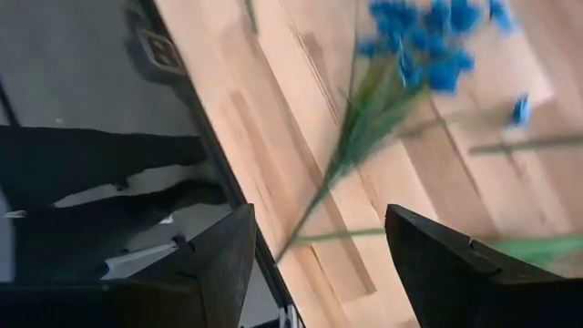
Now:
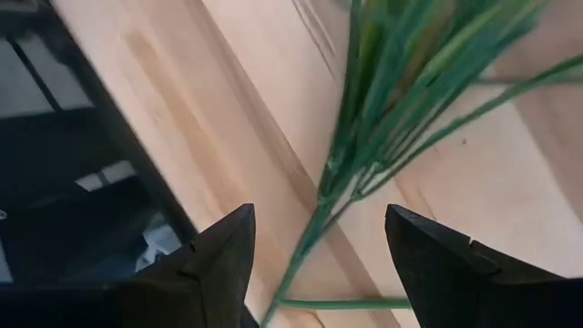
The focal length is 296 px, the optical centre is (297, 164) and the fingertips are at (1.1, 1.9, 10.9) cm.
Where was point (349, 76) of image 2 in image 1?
[344, 125]
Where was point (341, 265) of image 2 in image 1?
[329, 215]
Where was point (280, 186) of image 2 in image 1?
[302, 174]
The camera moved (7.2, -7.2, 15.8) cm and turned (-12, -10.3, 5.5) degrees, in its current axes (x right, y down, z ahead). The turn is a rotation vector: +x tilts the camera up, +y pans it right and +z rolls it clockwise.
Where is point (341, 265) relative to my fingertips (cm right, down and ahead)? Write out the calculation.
Match in image 1: (329, 215)
Lens distortion: small
With the camera's turn undone = (329, 215) rotated by (12, 10.3, -5.5) degrees = (386, 147)
Parallax in y = 147 - 265 = -118 px
Pixels from centre = 147 - 164 = -17 px
Depth = (focal length * move down - pixels from centre * move ahead) / parallax = (296 * (-7.2) - (-17) * 15.8) / (-118) = (-2131.2 - (-268.6)) / (-118) = -1862.6 / (-118) = 15.8 cm
Right of the camera = (x - centre x) * depth / focal length = (341 - 297) * 15.8 / 296 = 2.3 cm
Down from the camera = (y - centre y) * depth / focal length = (265 - 164) * 15.8 / 296 = 5.4 cm
Offset = (right, down, depth) - fingertips = (2.3, 5.4, 15.8) - (1.1, 1.9, 10.9) = (1.2, 3.5, 4.9) cm
Between the fingers? no
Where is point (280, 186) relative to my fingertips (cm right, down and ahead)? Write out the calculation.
Match in image 1: (302, 174)
Lens distortion: small
With the camera's turn undone = (302, 174) rotated by (12, 10.3, -5.5) degrees = (355, 108)
Parallax in y = 108 - 186 = -78 px
Pixels from centre = 108 - 164 = -56 px
Depth = (focal length * move down - pixels from centre * move ahead) / parallax = (296 * (-7.2) - (-56) * 15.8) / (-78) = (-2131.2 - (-884.8)) / (-78) = -1246.4 / (-78) = 16.0 cm
Right of the camera = (x - centre x) * depth / focal length = (280 - 297) * 16.0 / 296 = -0.9 cm
Down from the camera = (y - centre y) * depth / focal length = (186 - 164) * 16.0 / 296 = 1.2 cm
Offset = (right, down, depth) - fingertips = (-0.9, 1.2, 16.0) - (1.1, 1.9, 10.9) = (-2.0, -0.7, 5.1) cm
Between the fingers? no
